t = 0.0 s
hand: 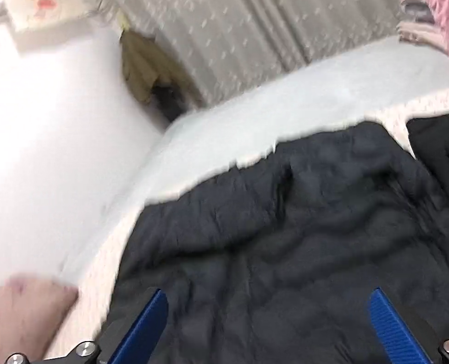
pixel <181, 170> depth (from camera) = 92.5cm
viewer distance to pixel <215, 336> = 28.7cm
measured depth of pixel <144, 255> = 48.6cm
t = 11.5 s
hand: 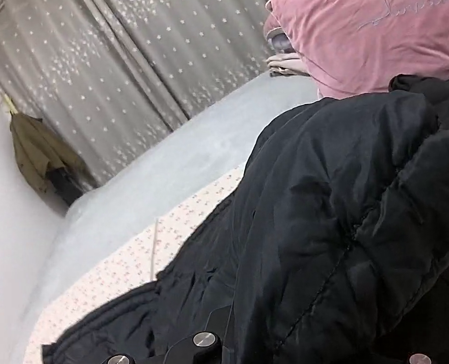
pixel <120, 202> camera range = 102.5cm
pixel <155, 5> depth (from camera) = 197.7cm
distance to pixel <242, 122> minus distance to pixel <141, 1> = -103.4cm
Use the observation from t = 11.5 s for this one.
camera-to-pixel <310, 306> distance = 5.9cm
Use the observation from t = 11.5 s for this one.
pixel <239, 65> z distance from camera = 223.4cm
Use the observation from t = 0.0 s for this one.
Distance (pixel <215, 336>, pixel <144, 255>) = 24.4cm
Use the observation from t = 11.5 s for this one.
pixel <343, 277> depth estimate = 5.8cm
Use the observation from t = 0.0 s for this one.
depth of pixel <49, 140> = 162.7cm
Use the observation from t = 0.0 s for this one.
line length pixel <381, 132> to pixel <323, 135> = 12.2cm
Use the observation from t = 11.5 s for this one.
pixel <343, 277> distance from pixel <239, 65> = 239.6cm
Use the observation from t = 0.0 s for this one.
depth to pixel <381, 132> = 37.6cm
